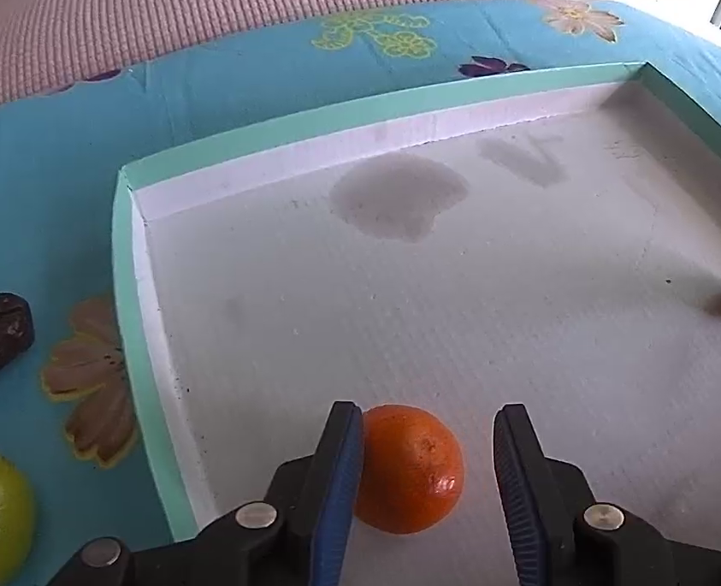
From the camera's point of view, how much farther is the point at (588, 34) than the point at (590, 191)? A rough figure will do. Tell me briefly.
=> About 10cm further away.
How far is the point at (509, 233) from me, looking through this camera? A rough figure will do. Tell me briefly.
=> 21cm or so.
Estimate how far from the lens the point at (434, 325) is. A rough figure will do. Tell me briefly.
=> 19cm.
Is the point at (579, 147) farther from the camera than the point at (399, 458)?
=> yes
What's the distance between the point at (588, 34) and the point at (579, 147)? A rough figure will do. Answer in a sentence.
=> That's roughly 15cm.
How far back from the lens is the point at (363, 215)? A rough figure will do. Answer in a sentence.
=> It's roughly 22cm from the lens.
